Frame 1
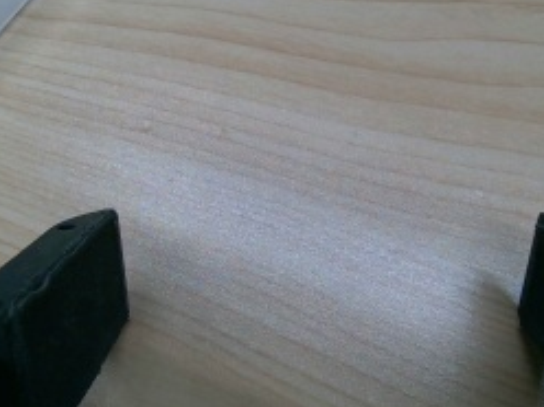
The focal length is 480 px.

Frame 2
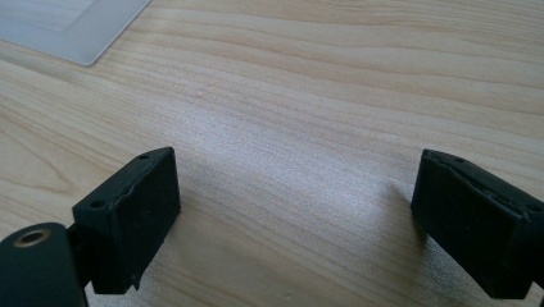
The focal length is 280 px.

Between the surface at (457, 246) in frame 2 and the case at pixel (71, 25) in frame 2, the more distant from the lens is the case at pixel (71, 25) in frame 2.
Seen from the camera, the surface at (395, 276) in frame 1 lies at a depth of 10.4 centimeters.
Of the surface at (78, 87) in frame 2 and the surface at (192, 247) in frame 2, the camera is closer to the surface at (192, 247) in frame 2.
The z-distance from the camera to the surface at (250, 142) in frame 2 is 11.3 centimeters.
